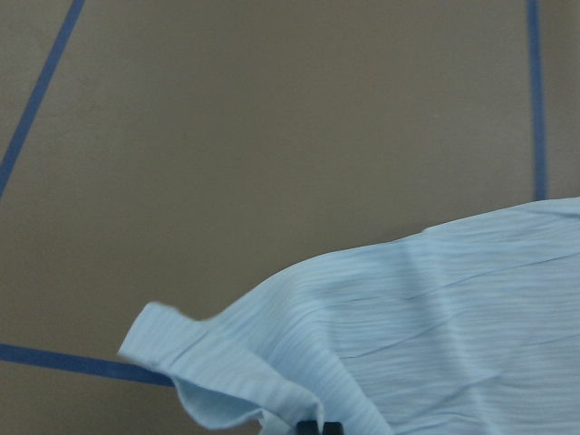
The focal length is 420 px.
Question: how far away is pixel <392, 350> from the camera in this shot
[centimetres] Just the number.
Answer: 23.9

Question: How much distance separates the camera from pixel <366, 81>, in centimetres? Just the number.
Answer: 30.7

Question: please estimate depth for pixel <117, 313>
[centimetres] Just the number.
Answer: 23.9

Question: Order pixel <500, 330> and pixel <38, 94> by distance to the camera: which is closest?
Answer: pixel <500, 330>

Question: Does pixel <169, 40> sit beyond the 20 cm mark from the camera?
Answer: Yes

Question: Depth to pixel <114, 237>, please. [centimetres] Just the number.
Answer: 25.4

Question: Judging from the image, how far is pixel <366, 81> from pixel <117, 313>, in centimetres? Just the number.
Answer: 22.8

